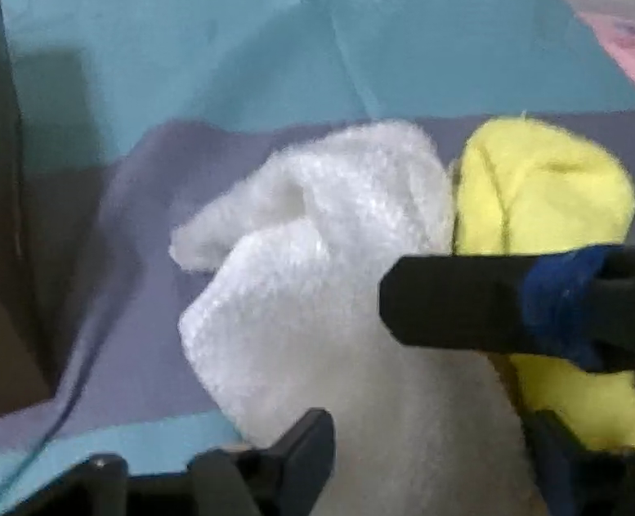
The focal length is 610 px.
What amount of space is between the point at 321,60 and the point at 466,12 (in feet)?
0.498

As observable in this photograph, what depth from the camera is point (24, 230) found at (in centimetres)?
28.4

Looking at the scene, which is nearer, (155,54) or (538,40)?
(155,54)

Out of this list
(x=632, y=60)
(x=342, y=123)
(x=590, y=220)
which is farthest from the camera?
(x=632, y=60)

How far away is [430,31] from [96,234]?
29.2 centimetres

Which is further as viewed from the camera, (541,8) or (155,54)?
(541,8)

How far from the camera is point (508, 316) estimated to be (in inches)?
3.97

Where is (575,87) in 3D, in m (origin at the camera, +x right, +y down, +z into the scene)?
(0.192, -0.132, 0.421)

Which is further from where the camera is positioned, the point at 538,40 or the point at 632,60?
the point at 632,60

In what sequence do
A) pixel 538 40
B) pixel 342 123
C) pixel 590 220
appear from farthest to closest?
pixel 538 40
pixel 342 123
pixel 590 220

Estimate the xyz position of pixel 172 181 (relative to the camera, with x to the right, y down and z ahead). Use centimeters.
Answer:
(-7.7, -3.9, 30.9)

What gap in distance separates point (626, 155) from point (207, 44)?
0.982 ft

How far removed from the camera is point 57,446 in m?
0.222

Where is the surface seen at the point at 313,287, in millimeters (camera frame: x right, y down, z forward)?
(-1, 8, 169)

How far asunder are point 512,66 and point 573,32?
107 mm

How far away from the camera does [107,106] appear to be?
1.143 feet

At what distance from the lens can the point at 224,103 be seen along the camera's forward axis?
1.163ft

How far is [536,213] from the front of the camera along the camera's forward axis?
0.182 meters

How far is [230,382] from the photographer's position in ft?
0.617

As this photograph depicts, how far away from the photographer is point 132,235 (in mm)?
287

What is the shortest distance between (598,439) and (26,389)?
20.6cm

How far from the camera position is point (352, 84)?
38.4 centimetres

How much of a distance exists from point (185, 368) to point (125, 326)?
0.034m
